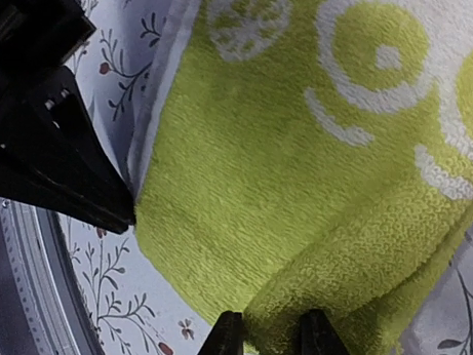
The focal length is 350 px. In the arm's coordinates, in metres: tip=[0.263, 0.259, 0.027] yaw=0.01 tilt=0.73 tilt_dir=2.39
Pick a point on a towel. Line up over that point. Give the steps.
Towel: pixel (352, 45)
Going straight down, the gripper lands at: (271, 324)
Gap right in the picture ≈ 0.022 m
Gap up in the picture ≈ 0.081 m
Picture right, in the arm's axes = (cos(yaw), sin(yaw)) = (cos(0.01), sin(0.01)) = (1.000, 0.010)
Picture up, in the arm's axes = (-sin(yaw), cos(yaw)) = (-0.010, 1.000)
Move = gap right * picture right + gap up * picture up = 0.022 * (1.000, 0.010) + 0.081 * (-0.010, 1.000) = (0.021, 0.081) m
New position = tip + move = (0.263, 0.259) + (0.021, 0.081) = (0.284, 0.340) m
Distance to move = sqrt(0.021^2 + 0.081^2) = 0.084 m
Lined up to begin with (within 0.02 m)? 0.084 >= 0.02, so no
